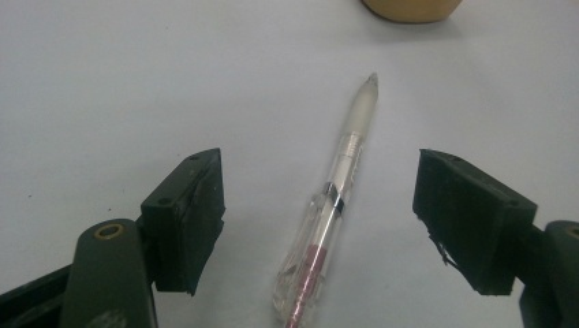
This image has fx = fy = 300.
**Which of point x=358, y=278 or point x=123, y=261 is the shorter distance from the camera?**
Point x=123, y=261.

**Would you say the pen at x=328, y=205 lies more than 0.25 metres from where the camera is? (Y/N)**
N

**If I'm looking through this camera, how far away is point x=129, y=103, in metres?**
The camera is 0.145 metres from point x=129, y=103.

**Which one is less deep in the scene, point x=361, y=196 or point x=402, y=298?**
Pretty sure it's point x=402, y=298.

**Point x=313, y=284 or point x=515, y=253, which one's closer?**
Point x=515, y=253, by the look of it.

